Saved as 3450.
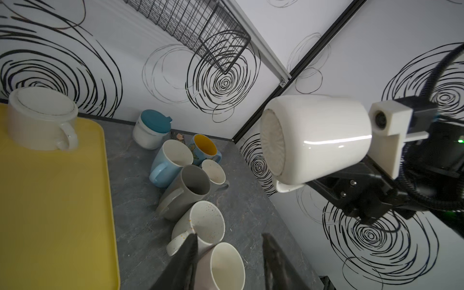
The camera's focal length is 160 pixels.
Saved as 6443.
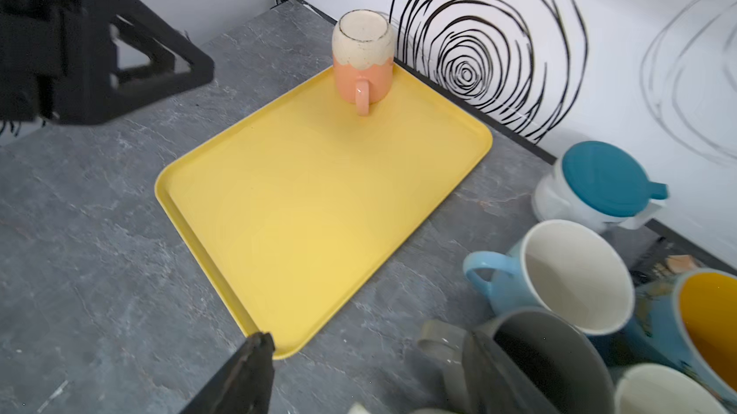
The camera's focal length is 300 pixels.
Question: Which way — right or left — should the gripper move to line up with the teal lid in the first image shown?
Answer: Left.

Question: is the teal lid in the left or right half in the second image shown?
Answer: Right.

